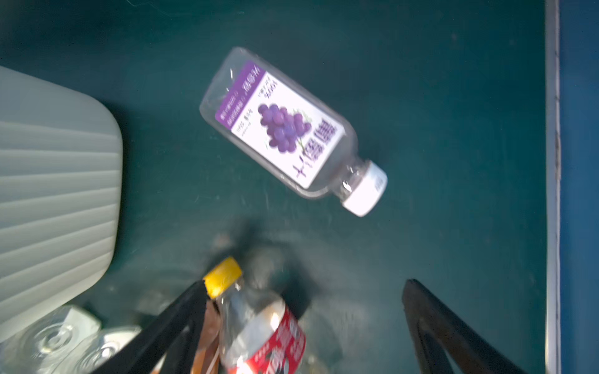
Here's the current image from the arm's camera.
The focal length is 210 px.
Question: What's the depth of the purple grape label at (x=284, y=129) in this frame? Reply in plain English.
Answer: 6.4 in from the camera.

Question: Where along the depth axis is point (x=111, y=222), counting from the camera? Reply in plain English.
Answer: Depth: 8.4 in.

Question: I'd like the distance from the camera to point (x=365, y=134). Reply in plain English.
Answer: The camera is 7.6 in from point (x=365, y=134).

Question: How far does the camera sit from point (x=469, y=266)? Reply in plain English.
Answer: Looks like 7.4 in.

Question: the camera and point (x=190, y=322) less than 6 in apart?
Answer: yep

